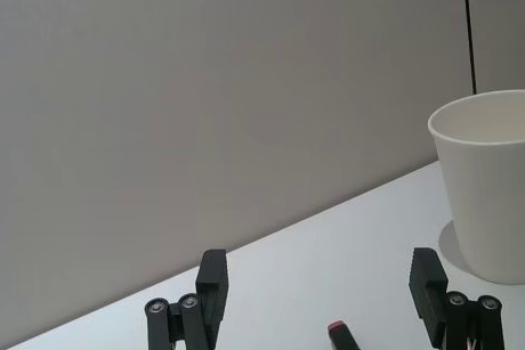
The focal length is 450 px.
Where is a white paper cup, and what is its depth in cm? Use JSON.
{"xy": [508, 214], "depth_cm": 27.2}
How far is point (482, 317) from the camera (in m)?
0.140
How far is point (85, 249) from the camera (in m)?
0.376
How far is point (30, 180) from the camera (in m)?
0.342
